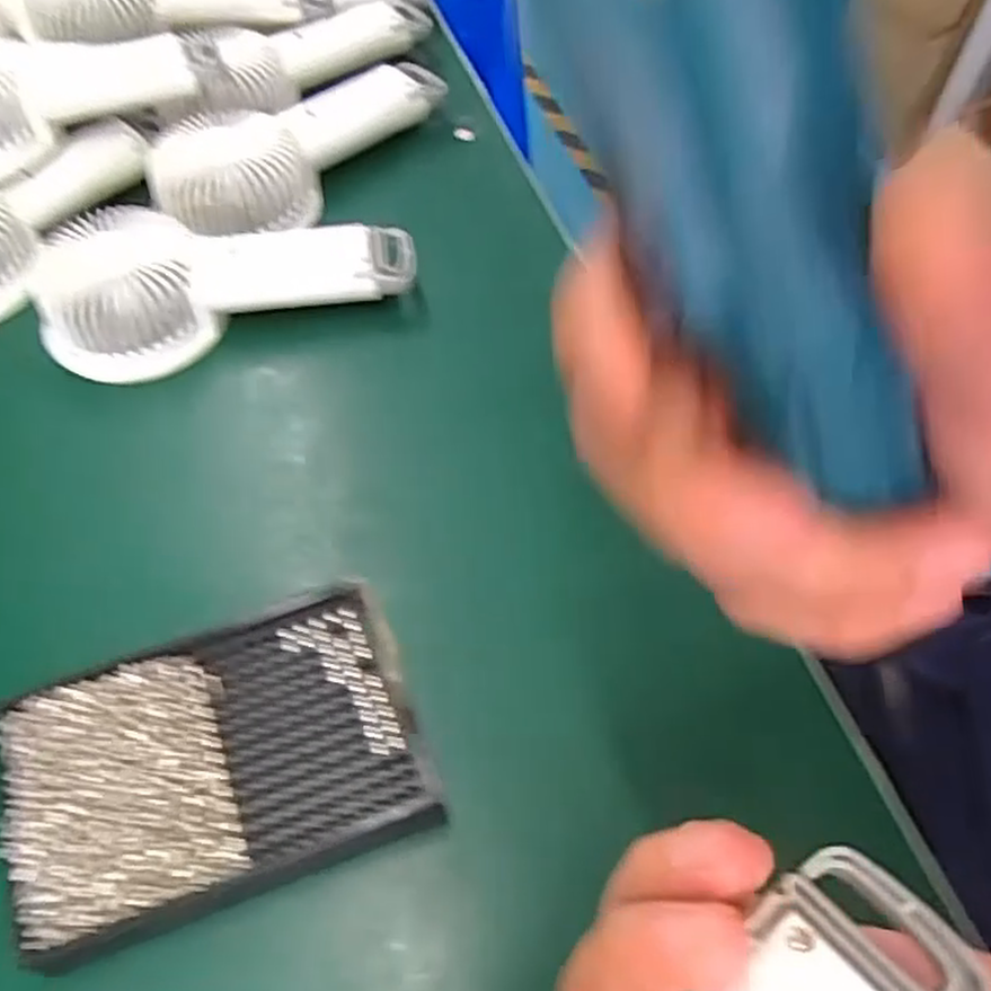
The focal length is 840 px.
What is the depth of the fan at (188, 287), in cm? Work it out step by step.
Edges: (30, 289), (412, 289)
True size ≈ 18.7 cm
Size in the image = 412 - 30 = 382 px
Distance = focal length × true size / size in the image = 840 × 18.7 / 382 = 41.1 cm
